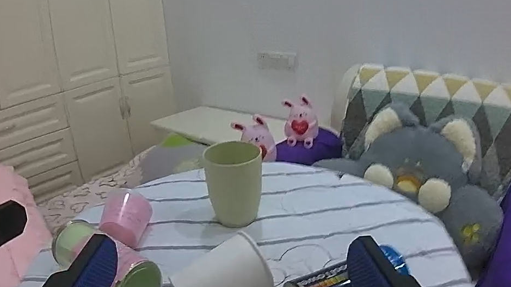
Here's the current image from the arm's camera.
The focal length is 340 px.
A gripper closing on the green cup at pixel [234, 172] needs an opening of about 2.8 in.
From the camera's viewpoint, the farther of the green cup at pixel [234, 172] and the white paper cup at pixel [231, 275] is the green cup.
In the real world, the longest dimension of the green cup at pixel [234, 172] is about 4.7 in.
